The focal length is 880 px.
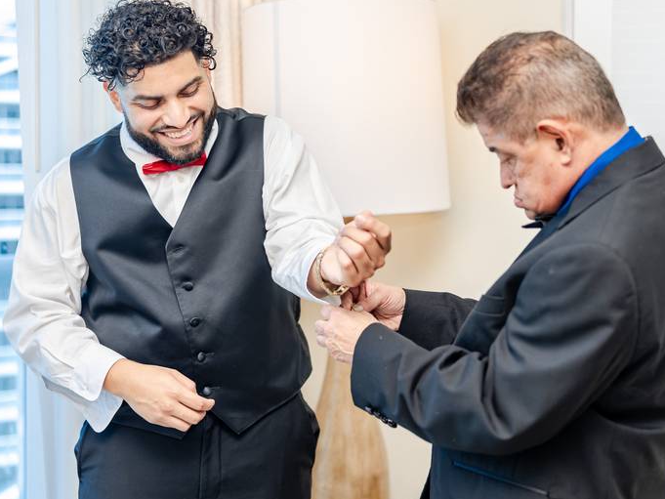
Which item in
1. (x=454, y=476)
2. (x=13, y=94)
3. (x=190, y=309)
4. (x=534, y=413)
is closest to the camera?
(x=534, y=413)

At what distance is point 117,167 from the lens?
6.05ft

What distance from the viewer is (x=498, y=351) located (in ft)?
4.18

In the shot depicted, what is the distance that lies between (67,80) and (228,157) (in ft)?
2.14

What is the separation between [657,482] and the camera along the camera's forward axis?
1.40 metres

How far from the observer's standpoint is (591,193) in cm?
128

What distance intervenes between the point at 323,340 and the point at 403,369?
26cm

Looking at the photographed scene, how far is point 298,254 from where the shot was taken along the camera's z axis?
5.67 ft

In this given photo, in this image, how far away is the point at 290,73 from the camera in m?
2.24

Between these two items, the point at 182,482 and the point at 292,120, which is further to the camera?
the point at 292,120

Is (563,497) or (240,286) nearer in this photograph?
(563,497)

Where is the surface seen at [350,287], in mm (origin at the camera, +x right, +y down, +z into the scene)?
(33, 71, 1659)

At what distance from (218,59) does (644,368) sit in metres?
1.62

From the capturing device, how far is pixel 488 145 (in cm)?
135

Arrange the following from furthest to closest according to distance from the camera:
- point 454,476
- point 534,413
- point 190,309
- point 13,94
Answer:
point 13,94 → point 190,309 → point 454,476 → point 534,413

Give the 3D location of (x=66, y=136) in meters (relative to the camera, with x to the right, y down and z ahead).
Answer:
(-0.69, -0.29, 2.27)

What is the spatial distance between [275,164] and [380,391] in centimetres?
66

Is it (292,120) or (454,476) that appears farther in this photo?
(292,120)

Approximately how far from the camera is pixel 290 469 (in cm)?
194

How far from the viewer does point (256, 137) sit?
1.89 meters

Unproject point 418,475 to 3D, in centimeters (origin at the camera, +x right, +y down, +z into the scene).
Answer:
(27, 72, 283)

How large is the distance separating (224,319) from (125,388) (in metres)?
0.24

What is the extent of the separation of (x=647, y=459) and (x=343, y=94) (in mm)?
1203
